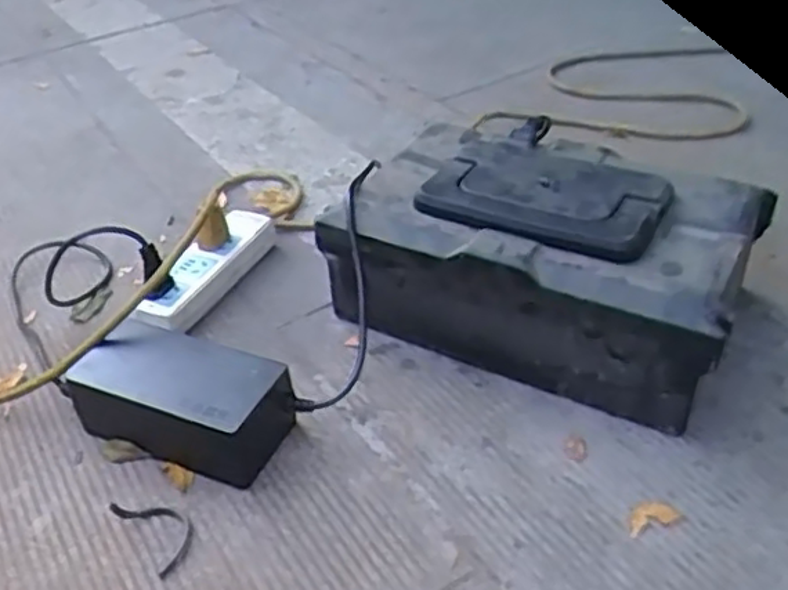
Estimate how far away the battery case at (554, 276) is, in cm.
69.2
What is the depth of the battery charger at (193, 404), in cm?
61.0
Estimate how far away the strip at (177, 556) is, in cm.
54.3
